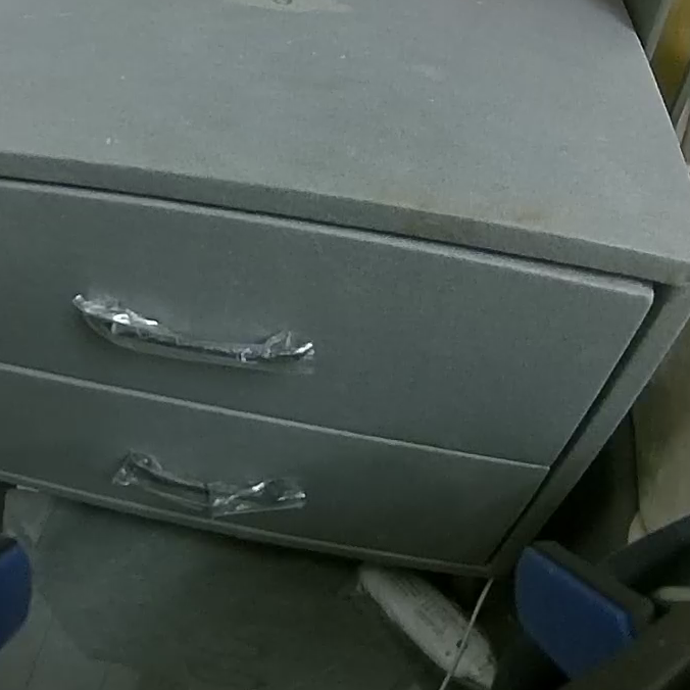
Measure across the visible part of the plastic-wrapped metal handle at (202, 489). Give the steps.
Physical span ≈ 14.5 cm
Opposite edges: (114, 474), (302, 507)
Apparent span = √((302 - 114)² + (507 - 474)²) = 191 px
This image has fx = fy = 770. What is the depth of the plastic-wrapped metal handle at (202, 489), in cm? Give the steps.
Distance = focal length × physical span / apparent span = 770 × 14.5 / 191 = 58.5 cm
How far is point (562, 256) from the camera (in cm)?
33.6
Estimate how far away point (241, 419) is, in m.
0.49
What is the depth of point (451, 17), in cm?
44.4
